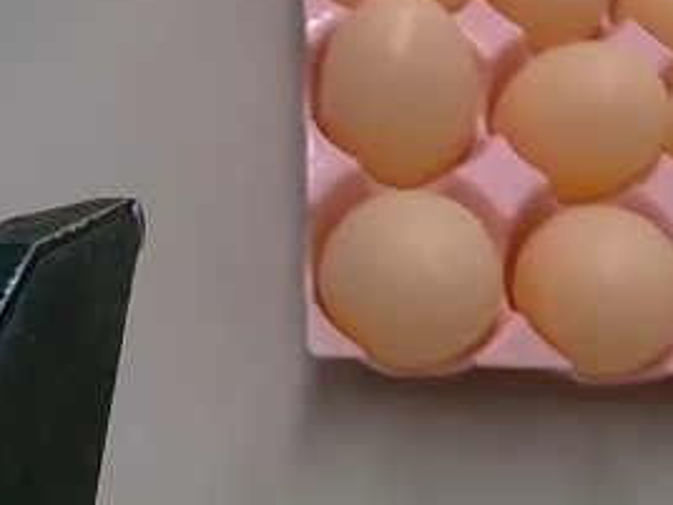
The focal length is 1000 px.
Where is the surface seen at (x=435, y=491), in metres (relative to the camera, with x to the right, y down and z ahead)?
(0.022, 0.051, 0.217)

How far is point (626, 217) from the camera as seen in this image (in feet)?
0.74

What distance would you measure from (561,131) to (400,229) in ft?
0.18

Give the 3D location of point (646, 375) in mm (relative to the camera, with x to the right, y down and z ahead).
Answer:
(70, 28, 223)

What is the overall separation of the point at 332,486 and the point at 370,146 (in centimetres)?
7.7

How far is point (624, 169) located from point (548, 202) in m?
0.02

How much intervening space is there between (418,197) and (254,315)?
1.89 inches

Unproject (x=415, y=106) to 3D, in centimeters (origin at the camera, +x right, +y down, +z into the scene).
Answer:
(1.9, -3.5, 23.2)

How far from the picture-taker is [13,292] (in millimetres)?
71

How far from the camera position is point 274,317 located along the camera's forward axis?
0.24 meters

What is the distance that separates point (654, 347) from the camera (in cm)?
21.6

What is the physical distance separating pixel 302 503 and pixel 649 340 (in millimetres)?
82

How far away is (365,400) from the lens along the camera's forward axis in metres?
0.23

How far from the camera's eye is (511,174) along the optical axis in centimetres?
23.5

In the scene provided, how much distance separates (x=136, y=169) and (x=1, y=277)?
0.595ft

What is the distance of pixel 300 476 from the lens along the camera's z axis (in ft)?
0.70

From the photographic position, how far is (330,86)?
238mm

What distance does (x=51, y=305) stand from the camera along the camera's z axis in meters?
0.08
